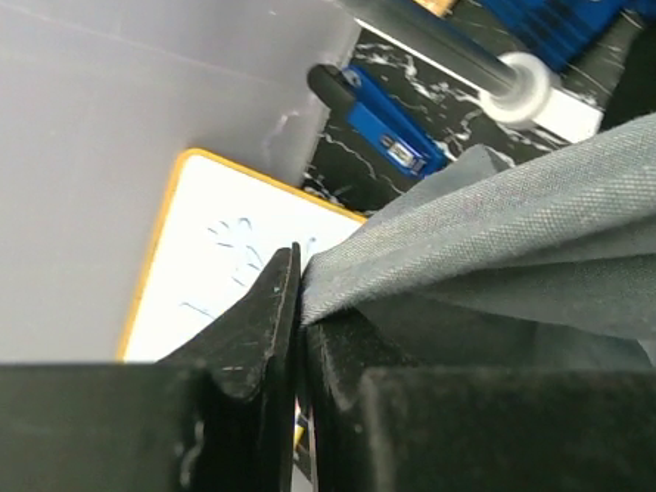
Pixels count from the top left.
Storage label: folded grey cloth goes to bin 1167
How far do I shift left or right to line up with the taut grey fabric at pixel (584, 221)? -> Right: 4.5cm
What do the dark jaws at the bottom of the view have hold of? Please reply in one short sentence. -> They are gripping a piece of grey fabric.
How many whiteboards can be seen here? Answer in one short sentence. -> There is one whiteboard.
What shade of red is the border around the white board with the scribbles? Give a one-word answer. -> Yellow
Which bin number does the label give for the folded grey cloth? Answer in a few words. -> Bin 1167
